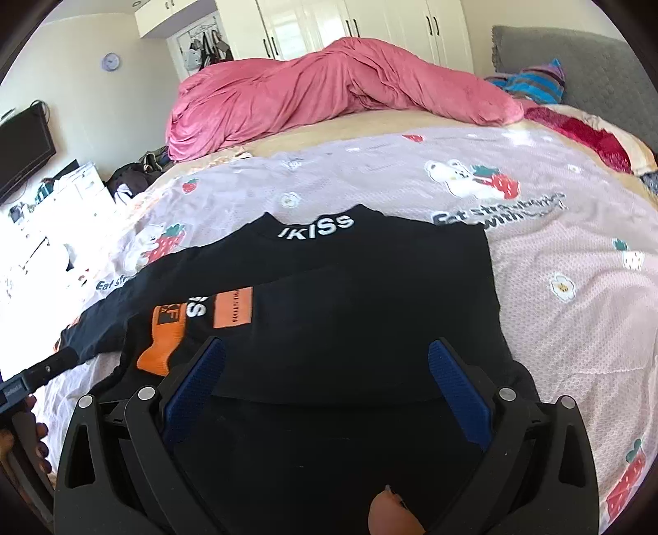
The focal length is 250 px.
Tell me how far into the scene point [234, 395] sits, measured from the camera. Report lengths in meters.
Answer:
0.169 meters
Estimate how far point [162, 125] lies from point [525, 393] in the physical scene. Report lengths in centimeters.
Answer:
327.0 centimeters
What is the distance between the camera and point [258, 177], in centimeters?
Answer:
50.0 centimeters
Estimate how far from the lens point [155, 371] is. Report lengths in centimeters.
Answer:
19.0 centimeters
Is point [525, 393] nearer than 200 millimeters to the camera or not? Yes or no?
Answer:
yes
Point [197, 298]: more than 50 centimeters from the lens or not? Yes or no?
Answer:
no
